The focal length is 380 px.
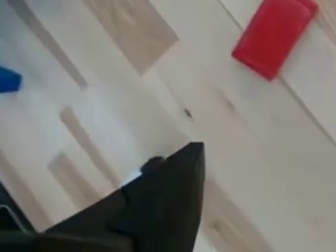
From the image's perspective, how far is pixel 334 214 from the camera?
0.268 m

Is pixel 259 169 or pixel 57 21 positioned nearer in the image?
pixel 259 169

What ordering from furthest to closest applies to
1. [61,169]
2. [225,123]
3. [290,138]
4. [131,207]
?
[61,169]
[225,123]
[290,138]
[131,207]

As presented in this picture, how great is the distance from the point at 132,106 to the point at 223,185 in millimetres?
101

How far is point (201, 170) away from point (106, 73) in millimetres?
247

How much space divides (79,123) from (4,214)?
0.368 ft

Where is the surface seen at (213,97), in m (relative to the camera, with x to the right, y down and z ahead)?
(0.036, -0.023, 0.294)

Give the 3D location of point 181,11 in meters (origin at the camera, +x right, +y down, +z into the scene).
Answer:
(0.011, -0.089, 0.292)

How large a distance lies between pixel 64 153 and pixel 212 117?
147 millimetres

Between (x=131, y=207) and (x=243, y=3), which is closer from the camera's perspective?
(x=131, y=207)

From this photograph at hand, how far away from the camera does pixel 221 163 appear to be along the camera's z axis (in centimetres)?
30.1

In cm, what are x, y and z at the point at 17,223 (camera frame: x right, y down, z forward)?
(-13.4, 8.8, 39.0)

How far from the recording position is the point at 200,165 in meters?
0.097

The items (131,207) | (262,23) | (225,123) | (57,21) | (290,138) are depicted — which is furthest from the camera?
(57,21)

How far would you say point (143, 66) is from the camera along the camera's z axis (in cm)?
31.6

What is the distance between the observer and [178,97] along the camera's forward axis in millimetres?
307

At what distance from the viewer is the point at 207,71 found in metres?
0.292

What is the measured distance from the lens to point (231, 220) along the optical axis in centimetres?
30.7

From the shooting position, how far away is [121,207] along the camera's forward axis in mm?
72

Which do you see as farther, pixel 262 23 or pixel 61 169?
pixel 61 169

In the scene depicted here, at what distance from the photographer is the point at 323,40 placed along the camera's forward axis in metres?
0.247

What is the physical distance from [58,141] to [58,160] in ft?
0.061

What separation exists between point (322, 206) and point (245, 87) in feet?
0.350
